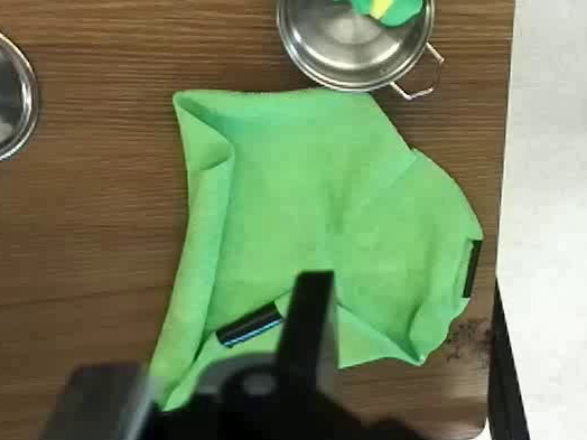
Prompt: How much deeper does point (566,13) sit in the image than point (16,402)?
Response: roughly 0.560 meters

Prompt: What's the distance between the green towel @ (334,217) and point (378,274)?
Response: roughly 0.057 meters

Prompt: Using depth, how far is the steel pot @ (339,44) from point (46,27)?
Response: roughly 0.187 meters

